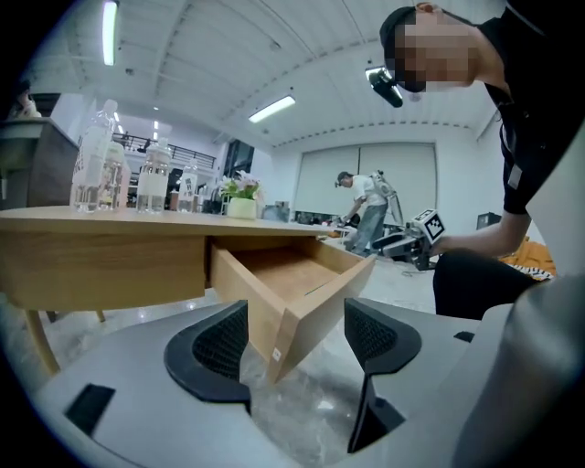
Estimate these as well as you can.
[INFO] camera-nearest of point (x=239, y=266) and point (x=177, y=173): point (x=239, y=266)
[INFO] point (x=273, y=177) distance from lens (cm): 437
[INFO] point (x=330, y=113) camera range (cm): 240
[INFO] point (x=272, y=247) or point (x=411, y=229) in front: point (x=411, y=229)
[INFO] range point (x=177, y=173) to point (x=330, y=113) (cm): 384
[INFO] depth reading for point (x=249, y=113) (cm): 259
